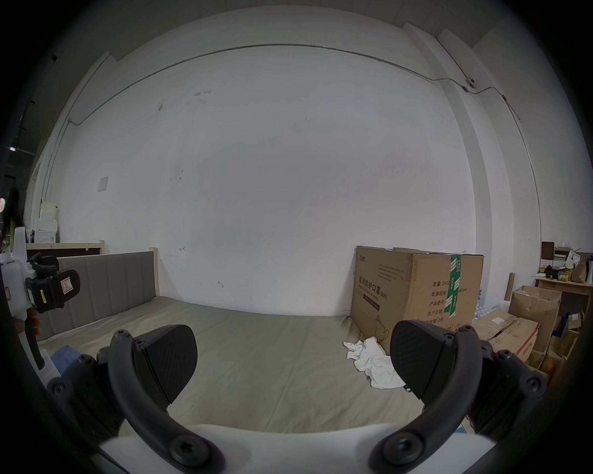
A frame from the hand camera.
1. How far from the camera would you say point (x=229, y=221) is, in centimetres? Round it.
113 cm
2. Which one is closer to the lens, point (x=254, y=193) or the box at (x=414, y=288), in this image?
the box at (x=414, y=288)
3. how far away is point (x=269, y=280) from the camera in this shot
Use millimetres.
1133 mm
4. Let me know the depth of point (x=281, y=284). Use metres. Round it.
1.13 m
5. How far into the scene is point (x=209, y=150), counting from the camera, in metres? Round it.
1.13 m
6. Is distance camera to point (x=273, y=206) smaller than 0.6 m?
nope
